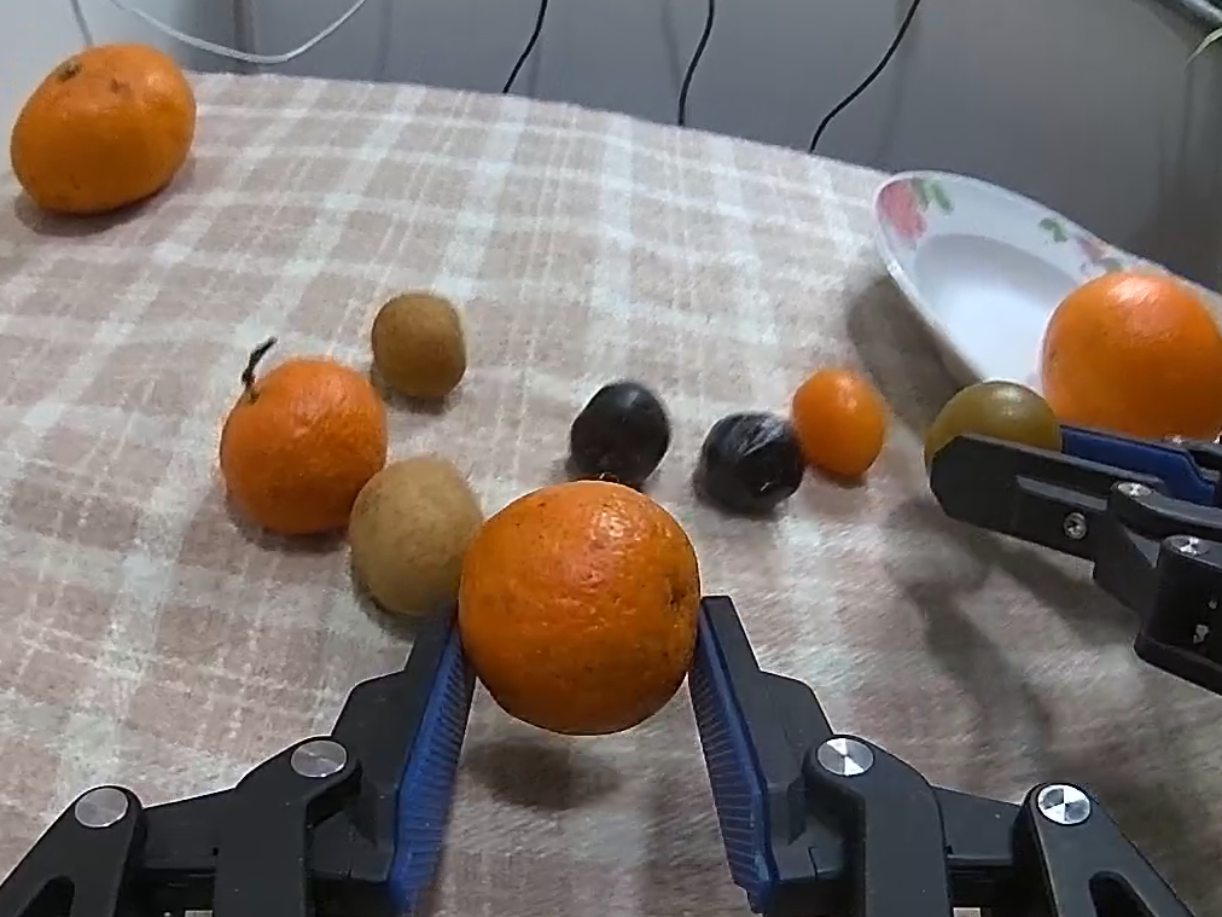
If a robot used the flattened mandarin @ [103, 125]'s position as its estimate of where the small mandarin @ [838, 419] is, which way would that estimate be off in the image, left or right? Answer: left
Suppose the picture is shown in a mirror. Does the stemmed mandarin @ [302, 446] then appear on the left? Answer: no
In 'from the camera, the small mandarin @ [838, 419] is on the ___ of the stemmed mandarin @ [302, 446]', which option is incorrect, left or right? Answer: left
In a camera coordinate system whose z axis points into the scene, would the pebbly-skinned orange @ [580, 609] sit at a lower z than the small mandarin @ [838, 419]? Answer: yes
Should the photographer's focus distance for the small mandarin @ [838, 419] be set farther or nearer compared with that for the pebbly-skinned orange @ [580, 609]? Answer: farther
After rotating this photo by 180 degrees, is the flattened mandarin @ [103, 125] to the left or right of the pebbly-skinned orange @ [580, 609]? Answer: right
